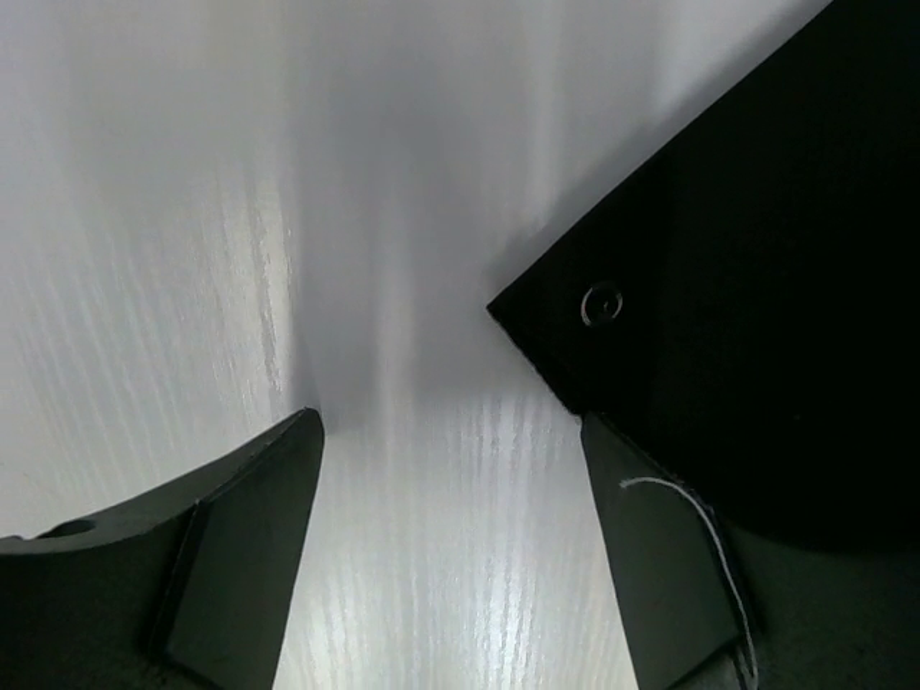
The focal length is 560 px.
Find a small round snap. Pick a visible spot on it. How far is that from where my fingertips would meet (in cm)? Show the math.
Where the fingertips would meet: at (455, 423), depth: about 14.9 cm
Small round snap: at (603, 302), depth: about 13.3 cm
Ahead = object depth - fingertip depth = 13.3 - 14.9 = -1.6 cm
Right of the fingertips: about 3.5 cm
Down from the fingertips: about -3.1 cm
Total distance = sqrt(ahead^2 + right^2 + down^2) = sqrt((-1.6)^2 + 3.5^2 + (-3.1)^2) = 4.9 cm
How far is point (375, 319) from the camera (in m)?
0.137
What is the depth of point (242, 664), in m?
0.093
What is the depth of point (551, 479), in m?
0.159
